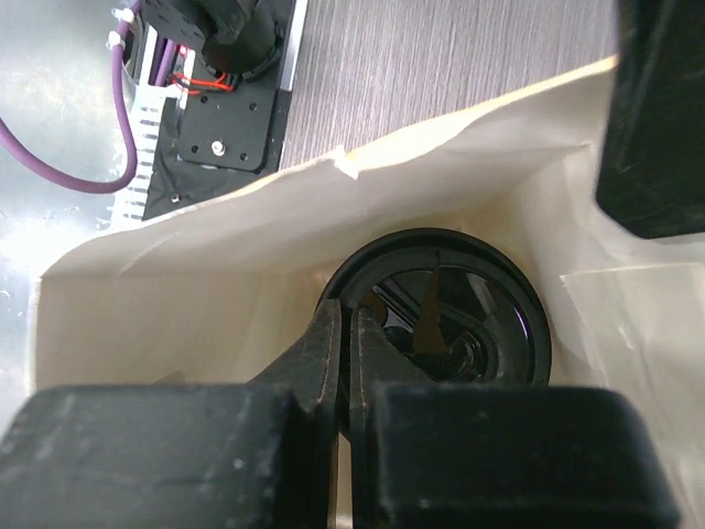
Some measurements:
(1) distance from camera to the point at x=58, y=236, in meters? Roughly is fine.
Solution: About 0.35 meters.
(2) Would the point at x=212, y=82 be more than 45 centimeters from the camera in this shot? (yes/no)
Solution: No
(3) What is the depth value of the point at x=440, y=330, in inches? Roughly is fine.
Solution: Close to 6 inches.
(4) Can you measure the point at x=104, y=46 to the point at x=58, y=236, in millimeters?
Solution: 162 millimeters or so.
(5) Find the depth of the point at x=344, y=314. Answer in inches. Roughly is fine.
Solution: It's roughly 5 inches from the lens.
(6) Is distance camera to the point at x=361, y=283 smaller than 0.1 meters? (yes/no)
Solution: No
